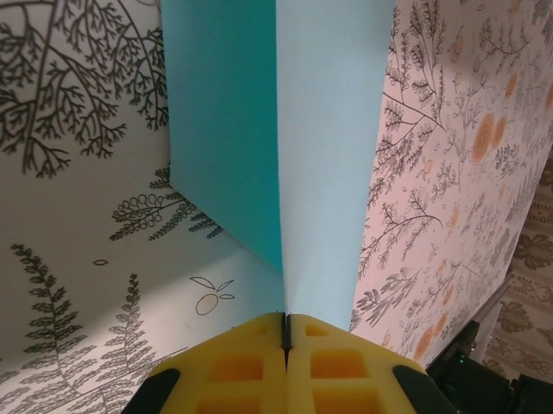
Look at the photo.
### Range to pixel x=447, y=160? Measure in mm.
Around 228 mm.

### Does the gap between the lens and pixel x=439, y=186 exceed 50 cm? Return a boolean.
false

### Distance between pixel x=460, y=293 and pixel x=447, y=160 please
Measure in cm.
That's roughly 21.7 cm.

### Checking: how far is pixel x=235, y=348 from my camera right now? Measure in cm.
Approximately 7.1 cm.

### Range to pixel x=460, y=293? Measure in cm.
About 37.7 cm from the camera.

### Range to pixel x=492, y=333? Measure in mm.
672 mm or so.

